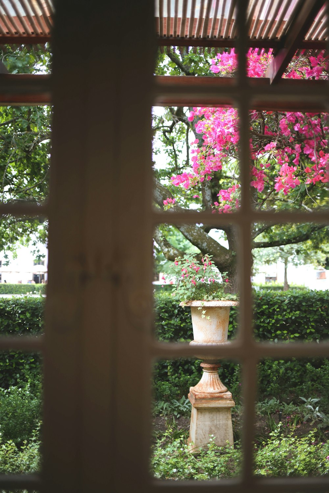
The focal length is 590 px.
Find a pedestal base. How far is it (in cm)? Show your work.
Pixel: (210, 421)
Endpoints: (203, 448), (222, 392)
Size in the image = sqrt((222 - 203)^2 + (448 - 392)^2) = 59 px
Real size ≈ 47.7 cm
Depth = focal length * real size / size in the image = 590 * 47.7 / 59 = 477.0 cm
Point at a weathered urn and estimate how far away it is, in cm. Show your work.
Pixel: (209, 383)
Endpoints: (206, 446), (209, 301)
Size in the image = sqrt((209 - 206)^2 + (446 - 301)^2) = 145 px
Real size ≈ 118.3 cm
Depth = focal length * real size / size in the image = 590 * 118.3 / 145 = 481.4 cm
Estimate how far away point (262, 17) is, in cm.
285.5
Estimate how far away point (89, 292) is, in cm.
231.3
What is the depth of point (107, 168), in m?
2.340
